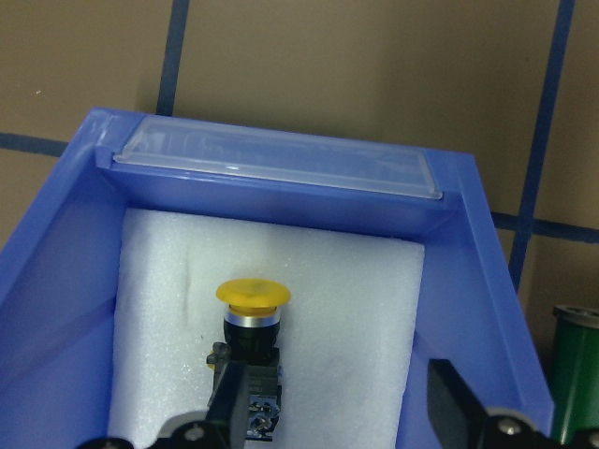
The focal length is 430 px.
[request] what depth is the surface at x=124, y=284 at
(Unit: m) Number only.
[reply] 0.243
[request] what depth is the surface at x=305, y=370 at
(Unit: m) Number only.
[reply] 0.248
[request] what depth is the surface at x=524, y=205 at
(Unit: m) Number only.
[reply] 0.279
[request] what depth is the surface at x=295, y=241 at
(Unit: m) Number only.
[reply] 0.246
